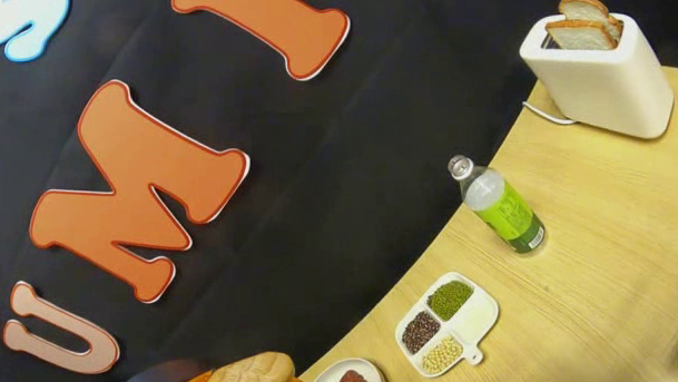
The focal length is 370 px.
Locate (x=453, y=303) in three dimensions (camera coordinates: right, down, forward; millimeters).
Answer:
(199, 199, 543)

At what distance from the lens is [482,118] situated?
26.85 inches

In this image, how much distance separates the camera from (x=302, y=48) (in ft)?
1.831

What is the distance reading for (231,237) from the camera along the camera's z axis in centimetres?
59.7

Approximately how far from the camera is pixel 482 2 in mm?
617

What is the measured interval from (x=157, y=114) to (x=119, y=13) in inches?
8.85

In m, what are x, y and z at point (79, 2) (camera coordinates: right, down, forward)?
(-0.416, -0.400, 0.422)

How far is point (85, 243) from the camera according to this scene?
519 millimetres

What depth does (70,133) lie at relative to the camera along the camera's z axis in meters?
0.473

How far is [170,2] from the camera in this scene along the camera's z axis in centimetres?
47.7

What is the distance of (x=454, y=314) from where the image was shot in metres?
0.524

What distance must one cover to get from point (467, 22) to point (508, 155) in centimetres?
30.5

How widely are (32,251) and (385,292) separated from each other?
2.409 feet

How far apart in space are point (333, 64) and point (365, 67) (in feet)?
0.193

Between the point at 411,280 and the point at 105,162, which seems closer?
the point at 105,162

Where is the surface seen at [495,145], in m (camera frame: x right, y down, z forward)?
(0.341, -0.111, 0.706)

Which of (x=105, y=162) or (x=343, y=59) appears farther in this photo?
(x=343, y=59)

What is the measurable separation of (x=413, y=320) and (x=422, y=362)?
9.9 cm

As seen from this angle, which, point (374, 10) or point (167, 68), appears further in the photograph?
point (374, 10)

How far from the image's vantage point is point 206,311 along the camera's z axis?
0.622 metres

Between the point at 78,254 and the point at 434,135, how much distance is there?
0.724 m
